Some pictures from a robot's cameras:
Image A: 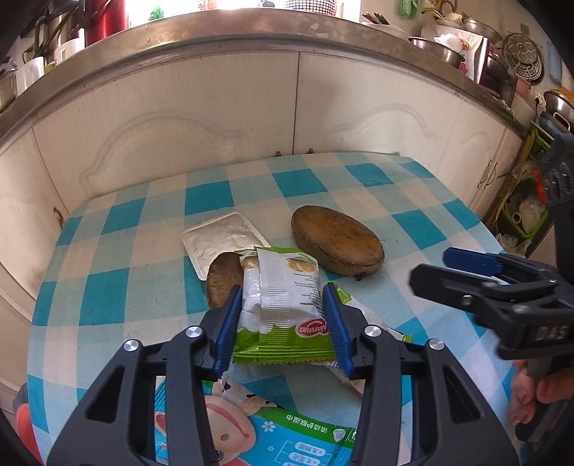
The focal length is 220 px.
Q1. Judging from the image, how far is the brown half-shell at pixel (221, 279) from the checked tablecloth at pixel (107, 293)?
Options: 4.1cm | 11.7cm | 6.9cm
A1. 11.7cm

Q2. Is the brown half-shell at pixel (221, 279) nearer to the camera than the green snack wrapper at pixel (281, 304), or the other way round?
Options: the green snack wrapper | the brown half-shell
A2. the green snack wrapper

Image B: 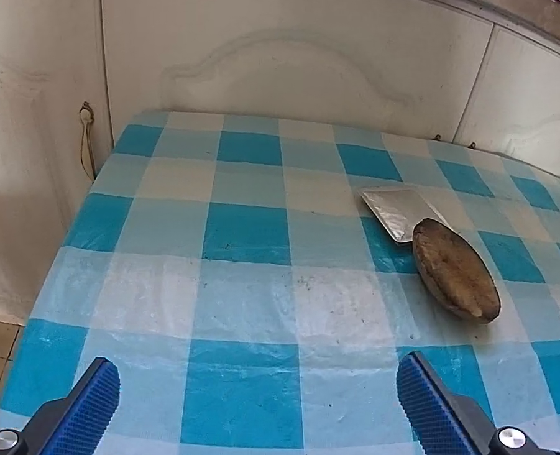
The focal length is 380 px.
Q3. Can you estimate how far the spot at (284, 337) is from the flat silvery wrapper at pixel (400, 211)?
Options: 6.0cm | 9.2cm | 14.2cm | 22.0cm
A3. 14.2cm

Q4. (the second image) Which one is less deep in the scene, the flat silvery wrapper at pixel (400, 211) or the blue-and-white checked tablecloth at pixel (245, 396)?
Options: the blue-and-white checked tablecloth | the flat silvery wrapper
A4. the blue-and-white checked tablecloth

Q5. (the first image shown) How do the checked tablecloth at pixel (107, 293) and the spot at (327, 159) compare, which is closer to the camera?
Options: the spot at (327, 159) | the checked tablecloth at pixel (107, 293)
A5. the checked tablecloth at pixel (107, 293)

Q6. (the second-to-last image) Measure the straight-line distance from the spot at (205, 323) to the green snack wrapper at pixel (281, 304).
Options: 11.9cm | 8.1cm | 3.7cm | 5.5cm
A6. 3.7cm

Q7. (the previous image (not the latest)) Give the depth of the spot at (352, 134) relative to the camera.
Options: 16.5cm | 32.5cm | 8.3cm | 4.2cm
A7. 32.5cm

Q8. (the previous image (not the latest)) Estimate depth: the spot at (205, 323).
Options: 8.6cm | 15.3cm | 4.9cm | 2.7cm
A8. 8.6cm

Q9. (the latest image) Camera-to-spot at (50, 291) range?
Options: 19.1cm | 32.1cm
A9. 19.1cm

